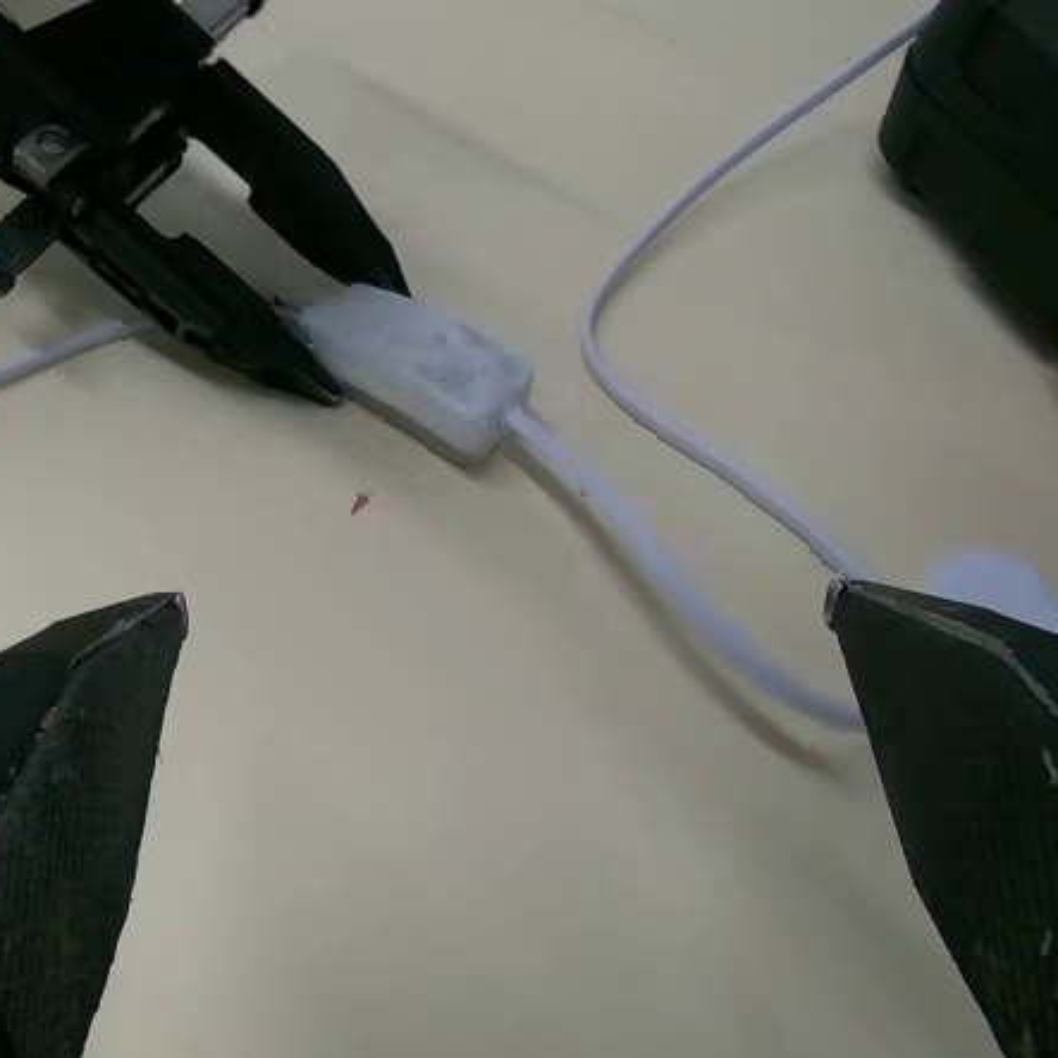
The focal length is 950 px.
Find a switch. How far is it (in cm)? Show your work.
Pixel: (416, 361)
Endpoints: (372, 409), (436, 308)
Apparent size = sqrt((436 - 372)^2 + (409 - 308)^2) = 120 px
True size: about 3.0 cm
Depth = focal length * true size / apparent size = 950 * 3.0 / 120 = 23.8 cm
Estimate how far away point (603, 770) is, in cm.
18.4
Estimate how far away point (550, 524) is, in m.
0.216
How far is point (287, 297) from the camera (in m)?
0.255
